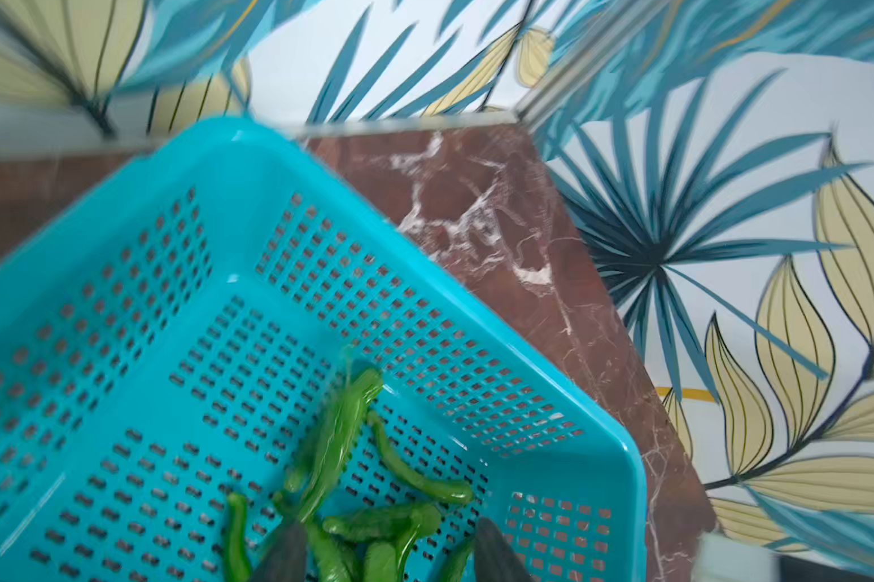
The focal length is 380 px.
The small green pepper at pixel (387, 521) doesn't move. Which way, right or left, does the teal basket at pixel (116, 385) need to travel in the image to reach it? Right.
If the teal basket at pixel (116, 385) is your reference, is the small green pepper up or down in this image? Down.
